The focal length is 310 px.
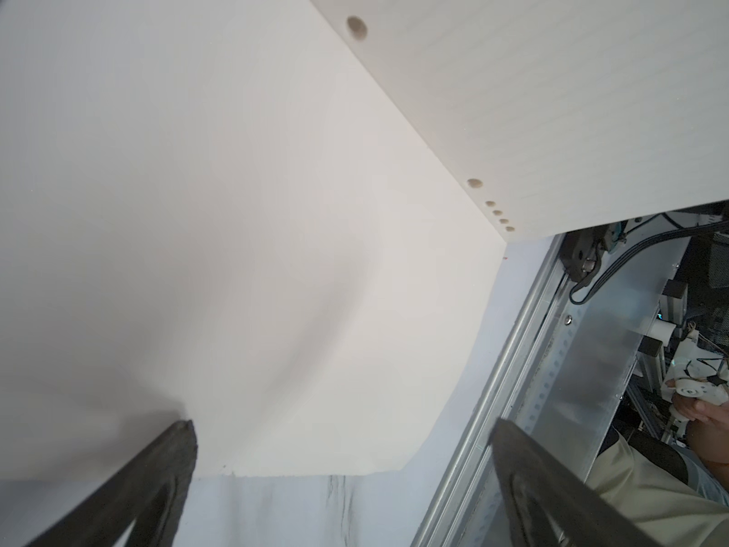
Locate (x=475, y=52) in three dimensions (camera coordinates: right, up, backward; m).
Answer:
(0.033, 0.063, -0.094)

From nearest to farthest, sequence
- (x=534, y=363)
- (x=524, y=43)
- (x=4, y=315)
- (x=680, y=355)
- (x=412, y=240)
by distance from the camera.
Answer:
(x=4, y=315), (x=524, y=43), (x=412, y=240), (x=534, y=363), (x=680, y=355)

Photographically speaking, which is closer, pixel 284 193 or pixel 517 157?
pixel 284 193

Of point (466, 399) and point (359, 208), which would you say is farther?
point (466, 399)

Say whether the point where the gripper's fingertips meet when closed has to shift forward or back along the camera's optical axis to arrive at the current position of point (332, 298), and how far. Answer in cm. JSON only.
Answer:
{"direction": "forward", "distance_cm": 2.8}

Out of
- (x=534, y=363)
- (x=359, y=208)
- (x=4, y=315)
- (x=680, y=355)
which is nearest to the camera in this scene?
(x=4, y=315)

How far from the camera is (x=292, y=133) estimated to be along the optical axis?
96 millimetres

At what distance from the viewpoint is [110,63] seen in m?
0.065

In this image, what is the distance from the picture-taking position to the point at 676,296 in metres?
0.600

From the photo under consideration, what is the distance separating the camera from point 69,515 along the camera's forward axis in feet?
0.190

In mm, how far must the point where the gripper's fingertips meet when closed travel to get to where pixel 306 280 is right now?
52

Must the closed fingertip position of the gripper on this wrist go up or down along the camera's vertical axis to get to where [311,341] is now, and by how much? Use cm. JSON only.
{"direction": "up", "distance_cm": 2.3}

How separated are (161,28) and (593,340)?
48.1 cm

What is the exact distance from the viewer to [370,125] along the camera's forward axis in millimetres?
113

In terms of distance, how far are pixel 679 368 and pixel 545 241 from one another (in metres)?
0.832

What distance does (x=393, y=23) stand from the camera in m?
0.091

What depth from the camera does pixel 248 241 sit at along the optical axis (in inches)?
3.80

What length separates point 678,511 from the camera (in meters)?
0.754

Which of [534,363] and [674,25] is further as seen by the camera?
[534,363]

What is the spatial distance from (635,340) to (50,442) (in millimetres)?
743

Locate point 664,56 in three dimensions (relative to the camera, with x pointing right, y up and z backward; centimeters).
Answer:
(7.8, 5.3, -8.4)

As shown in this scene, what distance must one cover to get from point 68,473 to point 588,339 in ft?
1.490

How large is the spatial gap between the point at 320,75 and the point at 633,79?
0.298 ft

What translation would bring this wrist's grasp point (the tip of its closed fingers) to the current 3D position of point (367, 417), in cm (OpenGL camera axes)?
(0.7, -2.0, -6.2)

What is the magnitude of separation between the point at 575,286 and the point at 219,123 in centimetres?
30.2

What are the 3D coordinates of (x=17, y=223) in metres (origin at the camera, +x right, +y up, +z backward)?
(-0.078, 0.011, -0.063)

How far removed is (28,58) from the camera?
58 mm
